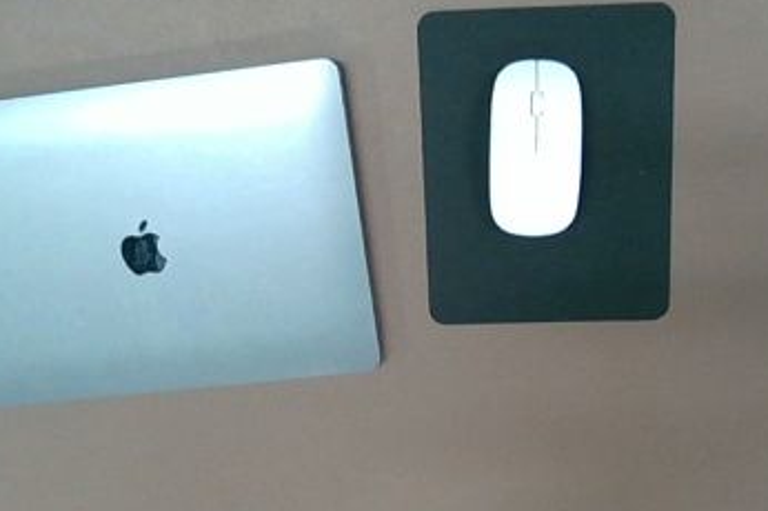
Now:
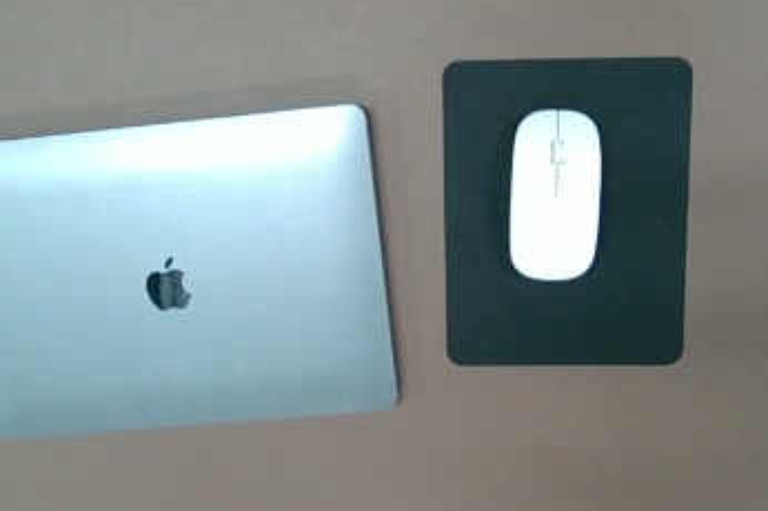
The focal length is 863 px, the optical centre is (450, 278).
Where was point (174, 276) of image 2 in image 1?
[148, 240]
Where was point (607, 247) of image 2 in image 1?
[589, 201]
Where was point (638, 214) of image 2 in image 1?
[621, 166]
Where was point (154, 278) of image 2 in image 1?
[128, 243]
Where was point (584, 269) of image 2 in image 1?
[567, 224]
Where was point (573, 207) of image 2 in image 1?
[554, 160]
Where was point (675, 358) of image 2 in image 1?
[662, 313]
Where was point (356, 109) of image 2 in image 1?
[329, 64]
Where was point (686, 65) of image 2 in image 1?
[669, 10]
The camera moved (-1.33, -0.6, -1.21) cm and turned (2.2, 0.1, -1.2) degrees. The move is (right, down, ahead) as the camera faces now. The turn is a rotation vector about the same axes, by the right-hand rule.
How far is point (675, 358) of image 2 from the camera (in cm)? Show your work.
Same point in image 1: (662, 313)
Lens distortion: small
Without the rotation = (662, 313) rotated by (-2.2, -0.1, 1.2) degrees = (660, 351)
Disparity in x = 660 − 675 = -15 px
Pixels from centre = 660 − 450 = 210 px
Depth = (focal length × move right − pixels from centre × move ahead) ÷ disparity = (863 × (-1.33) − 210 × (-1.21)) ÷ (-15) = (-1147.79 − (-254.1)) ÷ (-15) = -893.69 ÷ (-15) = 59.6 cm
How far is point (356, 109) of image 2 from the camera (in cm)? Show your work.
Same point in image 1: (329, 64)
Lens distortion: small
Without the rotation = (329, 64) rotated by (-2.2, -0.1, 1.2) degrees = (333, 96)
Disparity in x = 333 − 356 = -23 px
Pixels from centre = 333 − 450 = -117 px
Depth = (focal length × move right − pixels from centre × move ahead) ÷ disparity = (863 × (-1.33) − (-117) × (-1.21)) ÷ (-23) = (-1147.79 − 141.57) ÷ (-23) = -1289.36 ÷ (-23) = 56.1 cm
